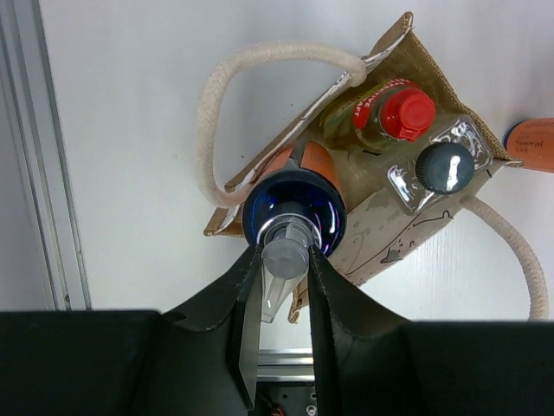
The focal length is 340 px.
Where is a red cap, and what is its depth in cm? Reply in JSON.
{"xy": [409, 112], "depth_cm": 19.3}
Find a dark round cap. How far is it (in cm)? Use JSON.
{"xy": [445, 166], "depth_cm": 22.3}
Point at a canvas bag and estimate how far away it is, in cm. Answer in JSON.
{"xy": [399, 55], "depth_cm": 25.9}
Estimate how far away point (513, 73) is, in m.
0.374
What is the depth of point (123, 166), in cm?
41.2
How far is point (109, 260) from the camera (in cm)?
44.0
